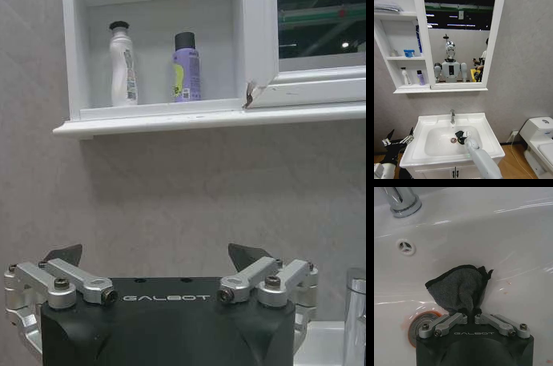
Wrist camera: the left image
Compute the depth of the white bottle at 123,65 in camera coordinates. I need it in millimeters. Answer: Approx. 395 mm
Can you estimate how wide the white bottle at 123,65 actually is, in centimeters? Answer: Approx. 2.8 cm
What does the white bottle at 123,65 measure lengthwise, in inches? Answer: Approx. 4.4 in
